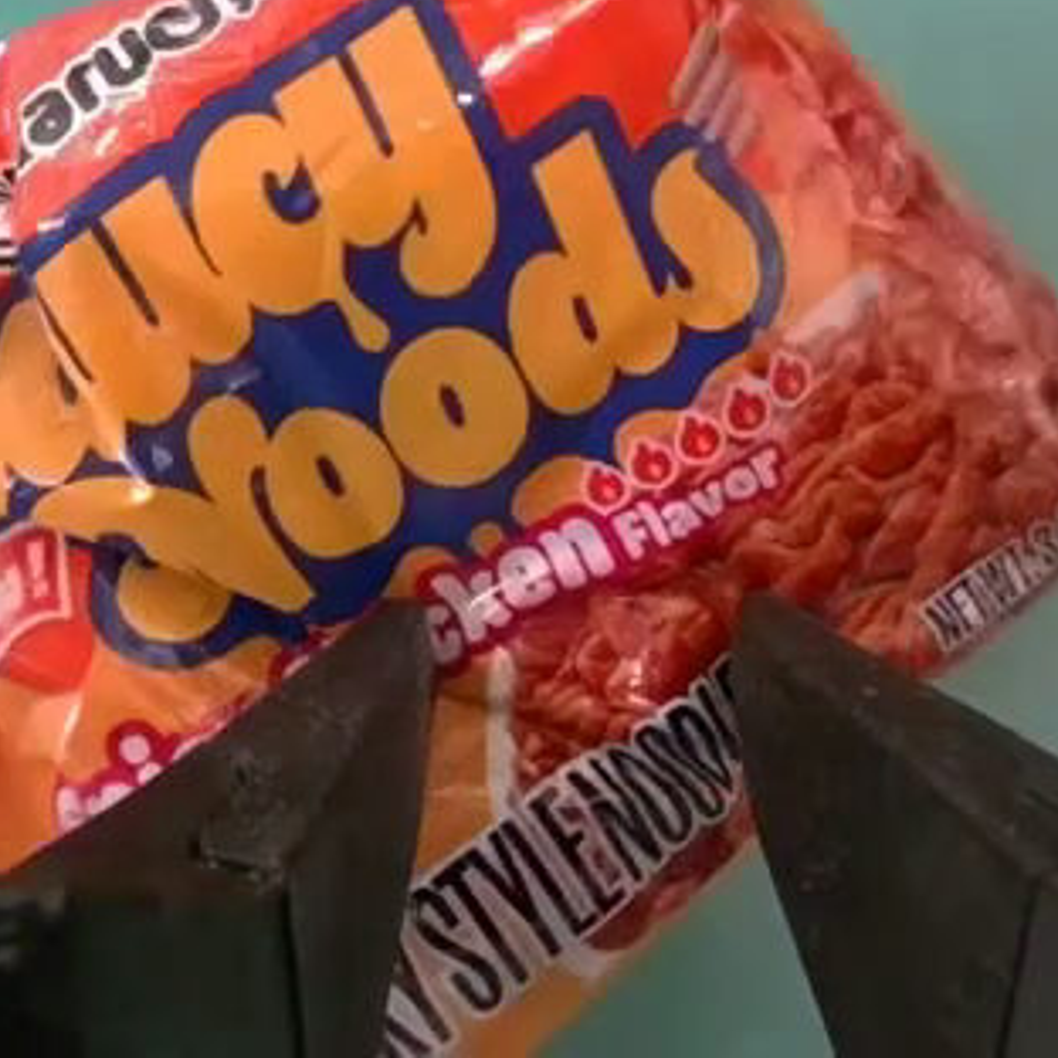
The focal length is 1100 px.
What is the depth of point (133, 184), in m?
0.091
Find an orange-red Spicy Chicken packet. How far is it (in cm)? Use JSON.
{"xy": [422, 266], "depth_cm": 9.5}
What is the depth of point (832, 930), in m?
0.082
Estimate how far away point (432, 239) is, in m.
0.094
